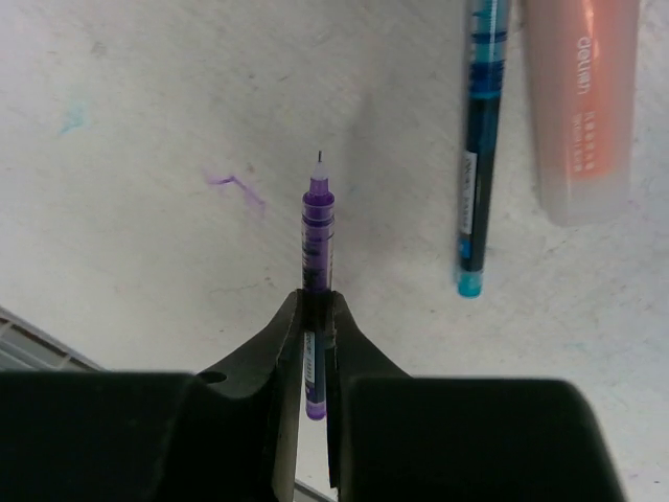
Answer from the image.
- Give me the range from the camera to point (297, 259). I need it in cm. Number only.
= 18.0
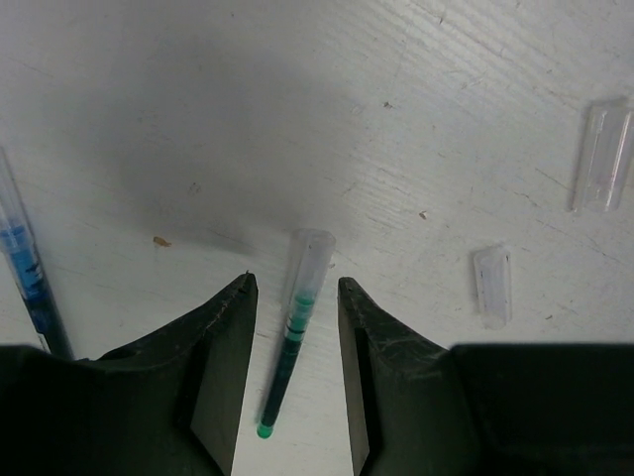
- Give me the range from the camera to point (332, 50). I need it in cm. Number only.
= 12.1
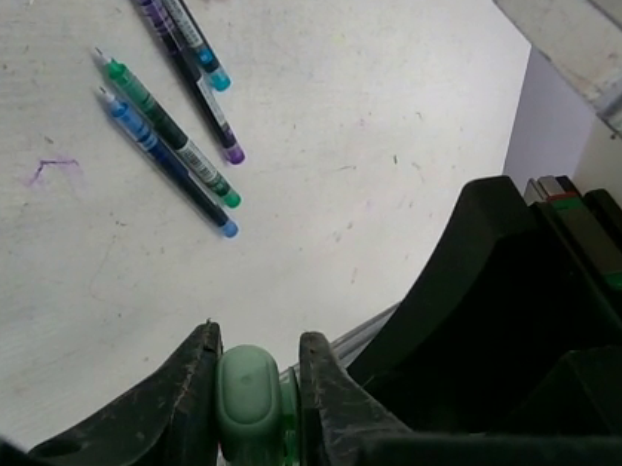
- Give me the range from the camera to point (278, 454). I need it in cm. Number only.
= 12.3
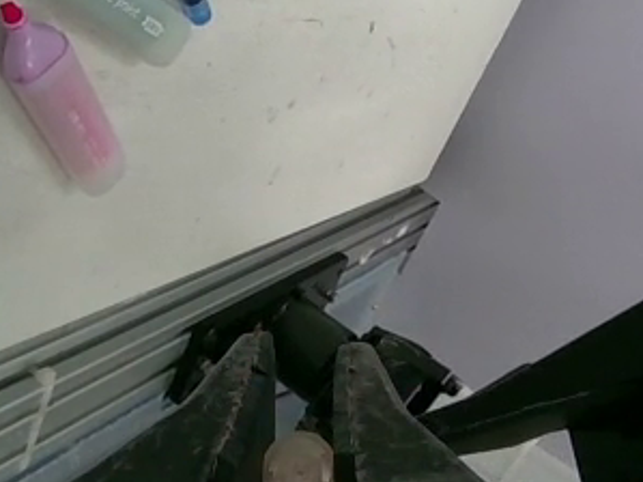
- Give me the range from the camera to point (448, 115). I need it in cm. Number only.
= 73.4
